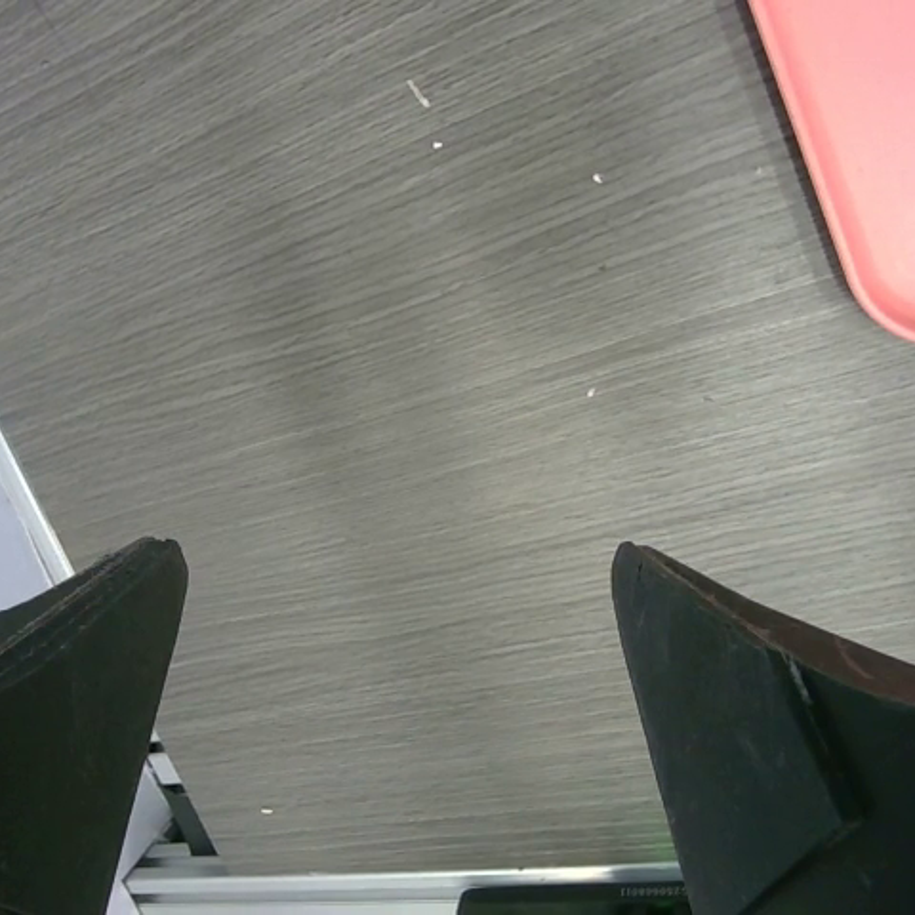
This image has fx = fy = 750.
Question: fingertips—the pink tray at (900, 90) distance (meters)? Digits only.
Answer: 0.20

